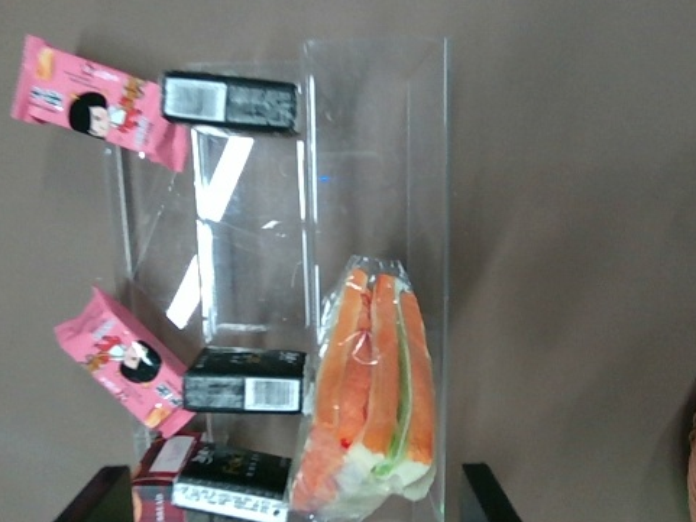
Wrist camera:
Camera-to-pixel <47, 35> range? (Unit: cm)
43.8 cm

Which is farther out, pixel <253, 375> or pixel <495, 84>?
pixel <495, 84>

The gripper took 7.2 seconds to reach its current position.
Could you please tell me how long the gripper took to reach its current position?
The gripper took 7.2 seconds to reach its current position.

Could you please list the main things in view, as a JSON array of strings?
["clear plastic tray", "two pink packets", "three black boxes", "dark red box", "wrapped food resembling a sandwich", "dark gripper tips"]

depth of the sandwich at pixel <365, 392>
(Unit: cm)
23.4 cm

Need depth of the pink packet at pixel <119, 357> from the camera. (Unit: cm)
41.0 cm

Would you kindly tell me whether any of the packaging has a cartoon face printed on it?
Yes, some of the packaging shows a cartoon face.

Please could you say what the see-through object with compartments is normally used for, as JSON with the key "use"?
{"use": "holding and organising small items"}

